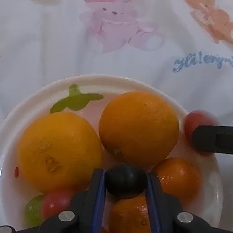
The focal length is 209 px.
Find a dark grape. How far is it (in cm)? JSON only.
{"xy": [125, 181], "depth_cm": 11.0}
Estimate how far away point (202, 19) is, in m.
0.28
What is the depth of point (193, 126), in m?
0.15
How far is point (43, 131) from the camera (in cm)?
12.9
